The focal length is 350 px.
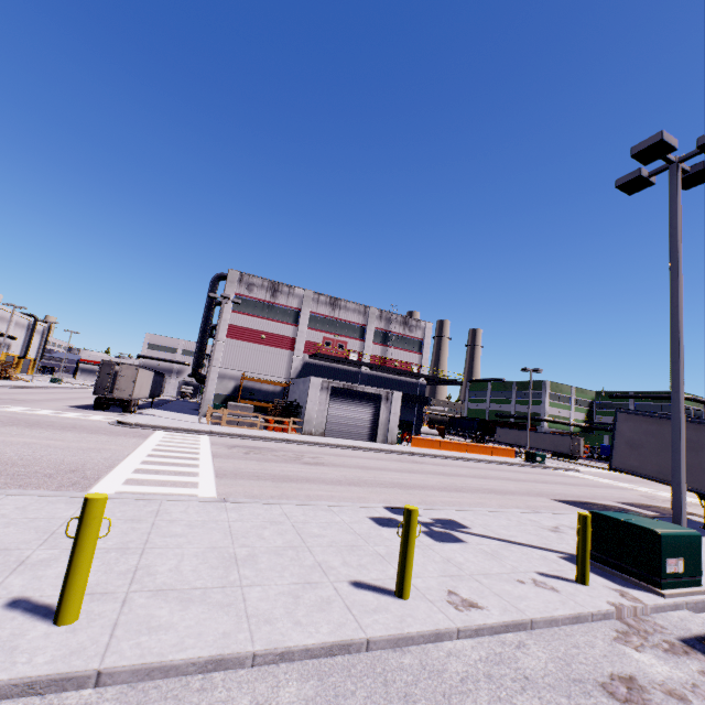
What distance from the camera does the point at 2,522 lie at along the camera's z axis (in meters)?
5.45

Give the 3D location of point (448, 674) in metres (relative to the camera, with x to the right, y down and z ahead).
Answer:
(1.02, 3.41, 3.73)

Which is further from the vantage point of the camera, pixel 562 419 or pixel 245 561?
pixel 562 419

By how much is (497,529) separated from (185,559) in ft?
24.5

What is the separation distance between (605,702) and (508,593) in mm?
1872

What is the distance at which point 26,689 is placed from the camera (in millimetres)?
2805

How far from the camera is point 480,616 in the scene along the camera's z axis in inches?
185

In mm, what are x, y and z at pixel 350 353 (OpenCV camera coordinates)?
(-189, 63, 40344)

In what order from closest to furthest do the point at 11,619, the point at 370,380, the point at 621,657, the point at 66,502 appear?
the point at 11,619 → the point at 621,657 → the point at 66,502 → the point at 370,380

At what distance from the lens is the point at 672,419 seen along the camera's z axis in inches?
311

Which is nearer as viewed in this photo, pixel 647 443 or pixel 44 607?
pixel 44 607

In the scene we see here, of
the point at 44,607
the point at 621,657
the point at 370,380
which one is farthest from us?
the point at 370,380

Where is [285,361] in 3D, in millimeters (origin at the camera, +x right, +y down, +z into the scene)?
(-7066, 993, 37375)

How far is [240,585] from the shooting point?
4621 mm

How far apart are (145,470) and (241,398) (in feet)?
77.5

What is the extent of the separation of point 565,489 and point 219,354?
3018cm

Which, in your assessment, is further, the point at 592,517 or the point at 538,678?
the point at 592,517

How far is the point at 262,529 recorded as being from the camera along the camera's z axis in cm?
673

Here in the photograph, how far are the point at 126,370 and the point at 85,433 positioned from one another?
1351 cm

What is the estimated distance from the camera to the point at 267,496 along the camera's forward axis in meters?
10.1

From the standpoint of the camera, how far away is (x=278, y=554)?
571cm

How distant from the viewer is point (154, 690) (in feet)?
9.94

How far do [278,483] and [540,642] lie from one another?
29.2 feet
